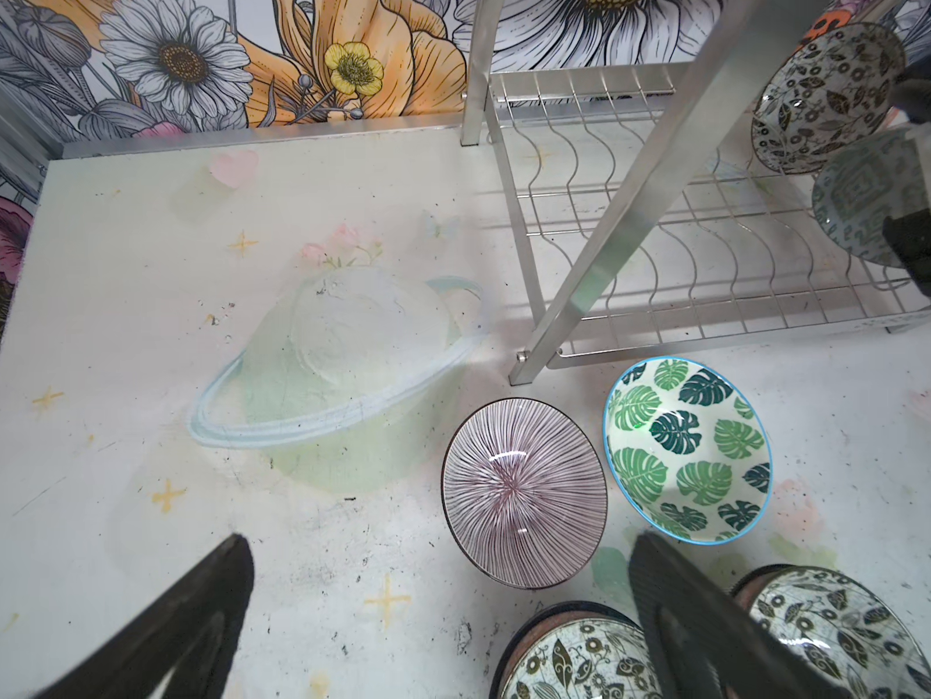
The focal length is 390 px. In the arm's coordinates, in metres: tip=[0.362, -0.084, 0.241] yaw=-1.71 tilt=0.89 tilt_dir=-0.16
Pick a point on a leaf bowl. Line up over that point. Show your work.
Leaf bowl: at (689, 457)
Spot straight below the gripper: (432, 537)
Offset right in the picture ~ 0.212 m
Offset up in the picture ~ 0.054 m
Picture right, in the arm's axes = (cos(yaw), sin(yaw)) = (cos(-1.71), sin(-1.71)) = (-0.139, -0.990)
Picture up, in the arm's axes = (-sin(yaw), cos(yaw)) = (0.990, -0.139)
Move = offset right * picture right + offset up * picture up = 0.212 * (-0.139, -0.990) + 0.054 * (0.990, -0.139) = (0.024, -0.217) m
New position = tip + move = (0.362, -0.084) + (0.024, -0.217) = (0.386, -0.301) m
Length of the move = sqrt(0.024**2 + (-0.217)**2) = 0.218 m
Lined up before the move (within 0.02 m)? 0.218 >= 0.02, so no
